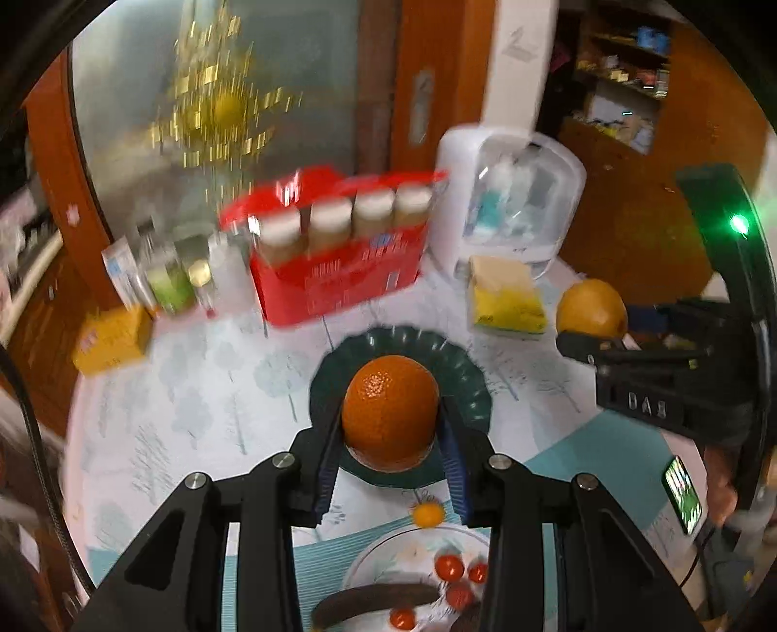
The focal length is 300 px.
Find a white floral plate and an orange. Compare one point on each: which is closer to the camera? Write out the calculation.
White floral plate: at (403, 556), depth: about 26.6 cm
Orange: at (389, 404), depth: about 10.0 cm
Compare the depths: 10.0 < 26.6
Closer: orange
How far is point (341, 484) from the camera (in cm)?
32.1
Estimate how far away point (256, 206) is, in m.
0.31
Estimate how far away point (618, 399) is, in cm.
10.2
